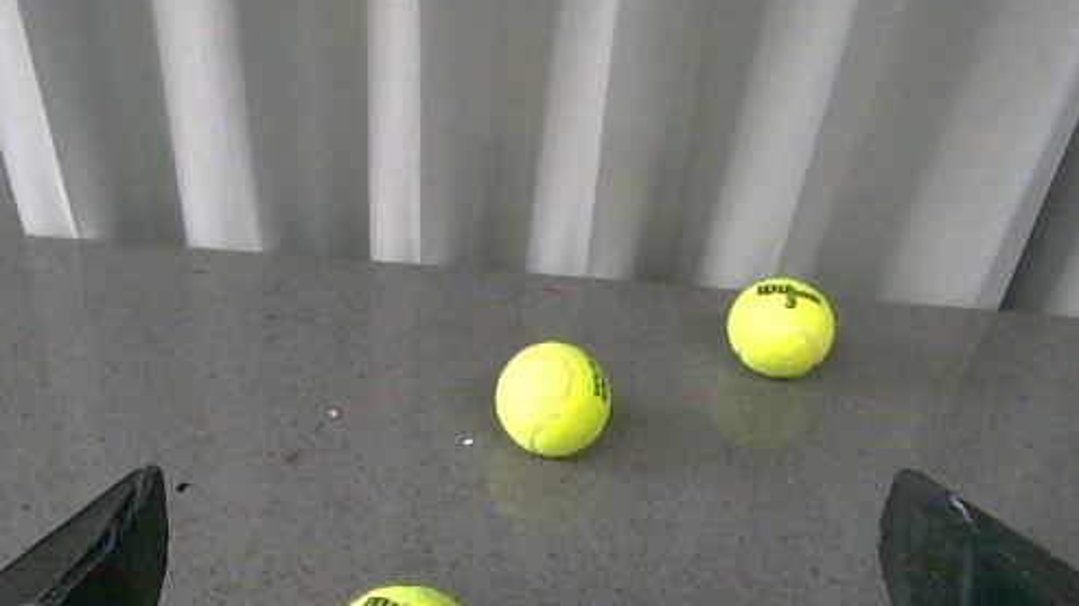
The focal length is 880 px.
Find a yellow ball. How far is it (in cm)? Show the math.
Position in the image: (552, 386)
Endpoints: (527, 348), (578, 450)
Size in pixels = sqrt((578 - 527)^2 + (450 - 348)^2) = 114 px
True size: about 6.5 cm
Distance = focal length * true size / size in pixels = 880 * 6.5 / 114 = 50.2 cm
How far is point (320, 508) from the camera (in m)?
0.475
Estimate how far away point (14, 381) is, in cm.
56.2
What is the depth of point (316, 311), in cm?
65.6
